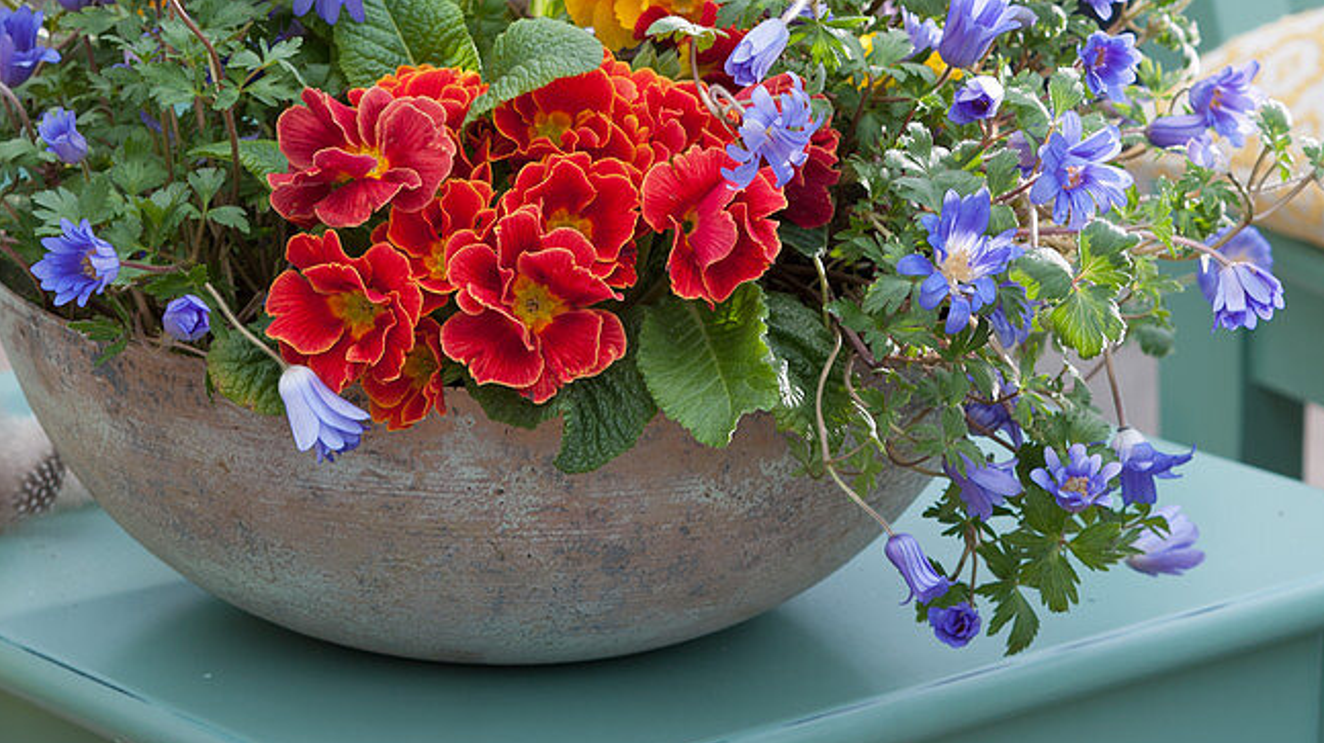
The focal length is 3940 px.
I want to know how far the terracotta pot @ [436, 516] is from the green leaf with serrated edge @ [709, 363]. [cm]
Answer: 9.7 centimeters
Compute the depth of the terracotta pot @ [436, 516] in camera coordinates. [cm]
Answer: 112.7 centimeters
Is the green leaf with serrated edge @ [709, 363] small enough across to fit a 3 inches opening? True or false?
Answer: True
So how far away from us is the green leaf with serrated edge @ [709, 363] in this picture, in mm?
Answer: 1093 millimeters
